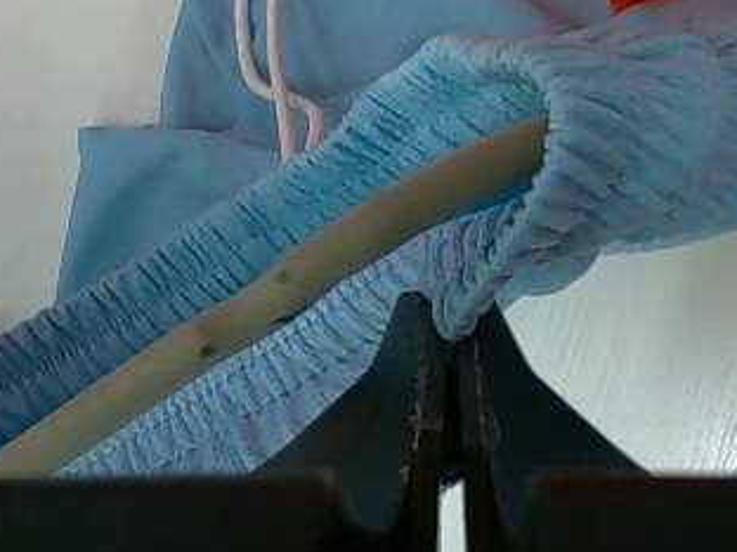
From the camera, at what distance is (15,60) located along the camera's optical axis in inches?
20.05

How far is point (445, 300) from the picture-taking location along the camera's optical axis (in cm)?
13.1

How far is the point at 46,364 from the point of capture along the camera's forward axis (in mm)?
218

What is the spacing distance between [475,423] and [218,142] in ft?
1.143

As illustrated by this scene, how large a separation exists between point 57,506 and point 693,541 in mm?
23

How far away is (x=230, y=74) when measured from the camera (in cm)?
44.9

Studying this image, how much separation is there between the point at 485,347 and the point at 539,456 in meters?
0.035

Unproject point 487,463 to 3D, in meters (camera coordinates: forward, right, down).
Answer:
(0.084, 0.011, 0.017)

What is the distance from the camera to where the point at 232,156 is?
0.420m

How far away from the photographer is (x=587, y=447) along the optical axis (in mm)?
87

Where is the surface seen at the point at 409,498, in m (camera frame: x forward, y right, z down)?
(0.076, 0.003, 0.018)

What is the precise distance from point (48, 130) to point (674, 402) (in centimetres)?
34.7

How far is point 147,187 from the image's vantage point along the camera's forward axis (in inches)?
17.75

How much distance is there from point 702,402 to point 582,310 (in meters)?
0.062

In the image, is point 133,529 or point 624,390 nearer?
point 133,529

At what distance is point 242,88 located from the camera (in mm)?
446

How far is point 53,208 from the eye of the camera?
508 millimetres

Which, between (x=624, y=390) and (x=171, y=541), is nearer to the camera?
(x=171, y=541)

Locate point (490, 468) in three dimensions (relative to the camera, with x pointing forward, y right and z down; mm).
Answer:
(83, 11, 17)

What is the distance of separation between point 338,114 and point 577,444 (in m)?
0.339
